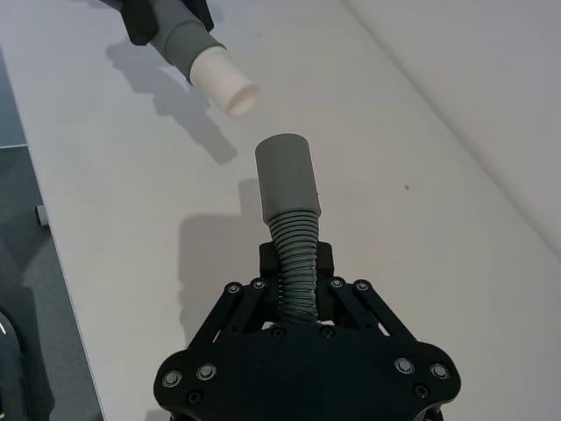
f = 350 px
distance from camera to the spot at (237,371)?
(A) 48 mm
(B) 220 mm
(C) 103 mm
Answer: (C)
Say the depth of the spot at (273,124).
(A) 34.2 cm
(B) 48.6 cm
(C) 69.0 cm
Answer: (A)
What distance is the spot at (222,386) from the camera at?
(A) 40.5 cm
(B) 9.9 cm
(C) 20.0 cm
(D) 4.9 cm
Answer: (B)
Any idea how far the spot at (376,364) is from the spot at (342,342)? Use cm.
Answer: 1.2 cm.
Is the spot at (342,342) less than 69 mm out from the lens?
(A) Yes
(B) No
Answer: (B)
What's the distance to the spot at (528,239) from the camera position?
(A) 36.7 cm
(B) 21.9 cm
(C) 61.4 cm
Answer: (A)
